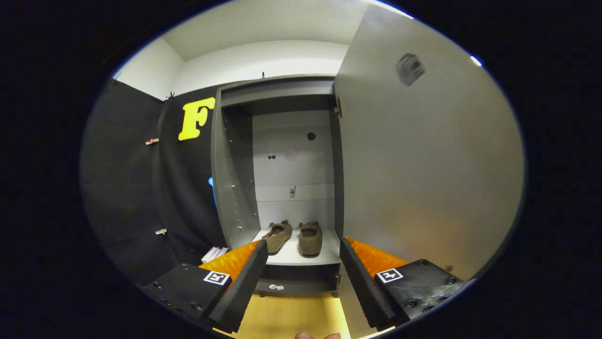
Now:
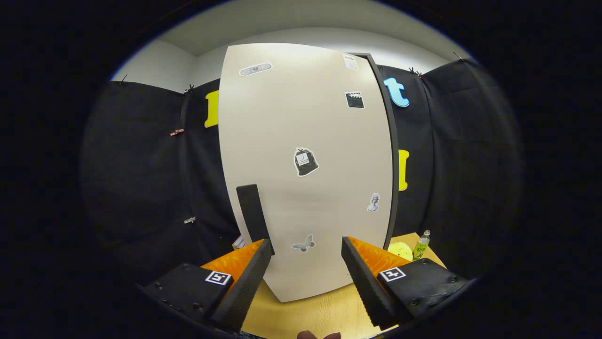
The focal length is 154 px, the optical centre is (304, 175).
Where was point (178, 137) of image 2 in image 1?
[153, 147]
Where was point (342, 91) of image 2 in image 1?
moved
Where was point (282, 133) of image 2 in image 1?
moved
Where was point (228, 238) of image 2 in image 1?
[198, 251]
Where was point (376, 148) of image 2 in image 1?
moved
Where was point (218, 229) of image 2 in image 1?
[188, 242]
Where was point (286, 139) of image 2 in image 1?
moved
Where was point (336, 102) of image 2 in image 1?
moved
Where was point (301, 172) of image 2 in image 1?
moved
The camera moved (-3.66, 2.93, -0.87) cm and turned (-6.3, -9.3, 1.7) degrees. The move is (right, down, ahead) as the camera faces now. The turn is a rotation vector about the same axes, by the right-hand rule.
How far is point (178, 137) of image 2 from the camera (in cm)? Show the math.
Same point in image 1: (153, 147)
Lens distortion: too large to triangulate
Depth ≈ 80.3 cm
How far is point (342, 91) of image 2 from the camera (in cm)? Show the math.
Same point in image 1: it moved, so can't triangulate
Depth ≈ 28.4 cm
